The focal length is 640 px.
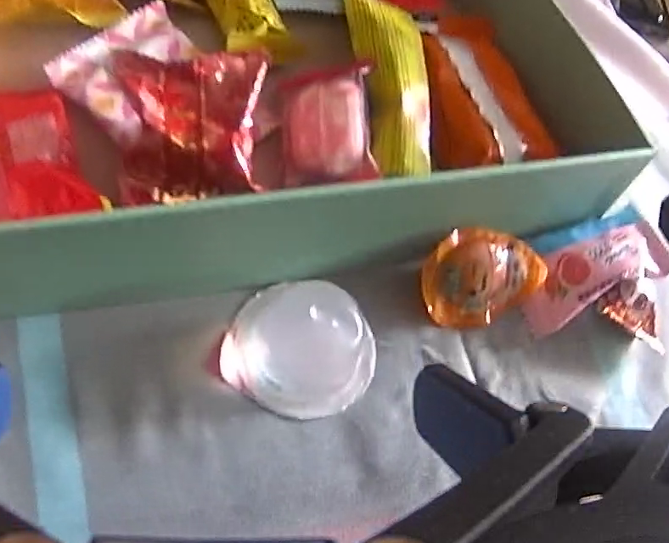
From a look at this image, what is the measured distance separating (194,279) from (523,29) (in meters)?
0.20

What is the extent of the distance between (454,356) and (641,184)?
159mm

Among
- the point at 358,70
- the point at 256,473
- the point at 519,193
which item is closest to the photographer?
the point at 256,473

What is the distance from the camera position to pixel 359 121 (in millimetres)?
229

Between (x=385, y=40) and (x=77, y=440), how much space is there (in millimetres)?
190

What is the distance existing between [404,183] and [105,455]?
0.401 feet

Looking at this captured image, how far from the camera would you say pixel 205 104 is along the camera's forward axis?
0.20 m

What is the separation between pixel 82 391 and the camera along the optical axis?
0.19 metres

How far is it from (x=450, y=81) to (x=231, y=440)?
6.80 inches

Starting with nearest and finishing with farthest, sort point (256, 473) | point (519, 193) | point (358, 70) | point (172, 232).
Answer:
point (172, 232) → point (256, 473) → point (519, 193) → point (358, 70)

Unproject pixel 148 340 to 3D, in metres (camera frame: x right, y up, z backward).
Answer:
(-0.060, -0.023, -0.201)

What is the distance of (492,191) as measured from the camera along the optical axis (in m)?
0.21

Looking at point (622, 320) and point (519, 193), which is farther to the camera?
point (622, 320)

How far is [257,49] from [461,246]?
0.382ft

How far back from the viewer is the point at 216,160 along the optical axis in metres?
0.20

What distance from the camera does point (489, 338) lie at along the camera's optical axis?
0.23m

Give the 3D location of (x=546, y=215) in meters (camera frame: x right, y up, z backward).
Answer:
(0.084, 0.020, -0.238)

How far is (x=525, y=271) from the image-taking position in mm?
231

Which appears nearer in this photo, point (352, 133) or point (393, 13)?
point (352, 133)

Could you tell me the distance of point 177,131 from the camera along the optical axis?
19.8 cm

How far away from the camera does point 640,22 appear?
46.0cm

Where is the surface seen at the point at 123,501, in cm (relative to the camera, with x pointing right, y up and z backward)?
(-6.1, -7.1, -17.5)

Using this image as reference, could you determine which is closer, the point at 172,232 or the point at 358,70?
the point at 172,232
